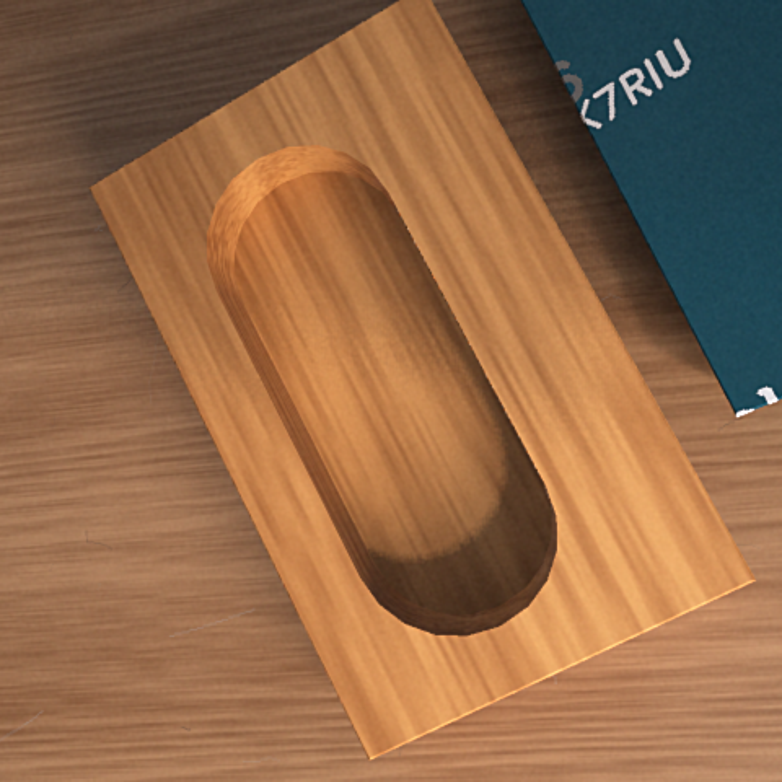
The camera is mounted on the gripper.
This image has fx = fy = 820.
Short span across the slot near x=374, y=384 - 41 mm
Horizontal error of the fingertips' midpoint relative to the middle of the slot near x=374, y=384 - 41 mm
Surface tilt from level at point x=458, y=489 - 0°
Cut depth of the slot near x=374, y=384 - 18 mm
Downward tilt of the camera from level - 82°
